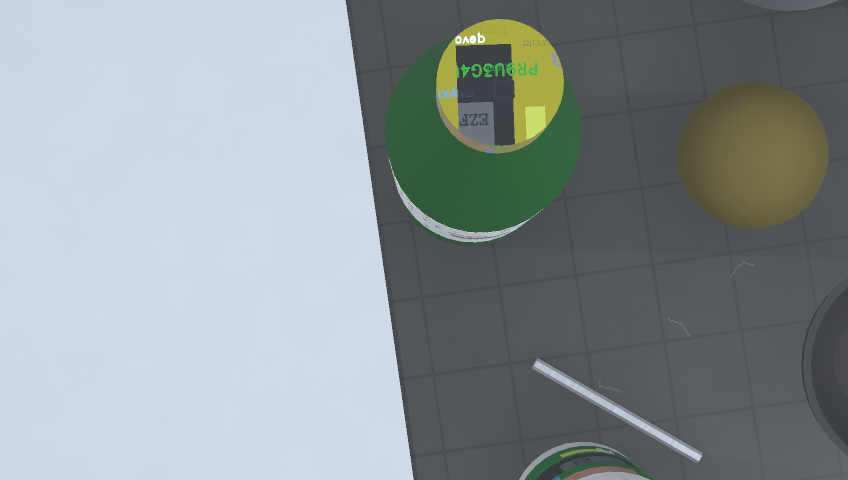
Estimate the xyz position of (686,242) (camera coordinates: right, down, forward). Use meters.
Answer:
(0.107, 0.001, 0.545)

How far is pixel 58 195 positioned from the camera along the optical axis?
141.3cm

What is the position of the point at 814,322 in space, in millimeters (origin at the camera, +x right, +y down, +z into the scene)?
(149, 31, 511)

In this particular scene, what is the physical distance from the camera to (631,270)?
1.788 feet

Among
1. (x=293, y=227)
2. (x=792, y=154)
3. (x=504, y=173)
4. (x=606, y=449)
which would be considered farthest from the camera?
(x=293, y=227)

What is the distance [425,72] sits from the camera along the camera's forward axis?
0.389 m

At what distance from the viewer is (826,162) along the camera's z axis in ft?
1.658

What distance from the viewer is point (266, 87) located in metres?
1.418

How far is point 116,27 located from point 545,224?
97.7cm

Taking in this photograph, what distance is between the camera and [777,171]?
1.610 ft

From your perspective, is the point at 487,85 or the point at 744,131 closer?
the point at 487,85

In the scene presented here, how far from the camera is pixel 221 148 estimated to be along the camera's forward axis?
1.415m

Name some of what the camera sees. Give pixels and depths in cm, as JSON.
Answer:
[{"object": "bottle", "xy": [482, 132], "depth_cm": 31.5}]

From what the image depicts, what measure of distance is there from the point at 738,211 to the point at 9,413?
42.28 inches

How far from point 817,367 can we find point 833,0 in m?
0.148

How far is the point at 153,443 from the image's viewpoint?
1.402 m

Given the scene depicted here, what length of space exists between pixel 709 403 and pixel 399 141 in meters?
0.213

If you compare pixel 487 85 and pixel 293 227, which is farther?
pixel 293 227
